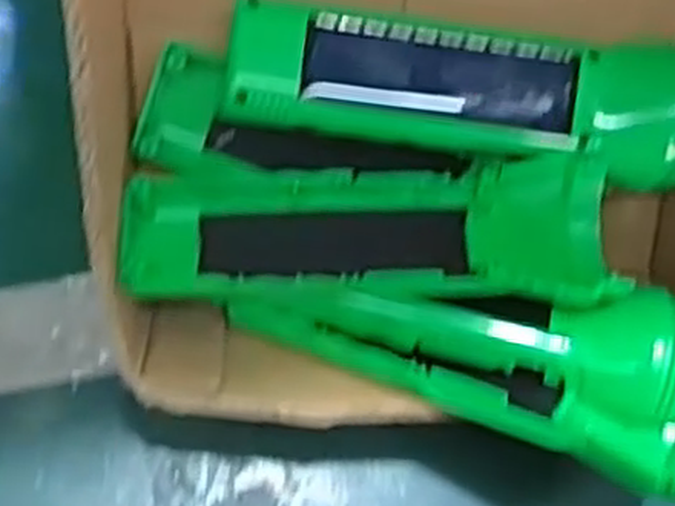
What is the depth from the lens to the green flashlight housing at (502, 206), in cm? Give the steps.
Edge pixels: (121, 229), (599, 229)
Physical span across the line of sight ~ 16.4 cm
Apparent span = 599 - 121 = 478 px
Focal length ~ 1000 px
Depth = focal length * physical span / apparent span = 1000 * 16.4 / 478 = 34.3 cm
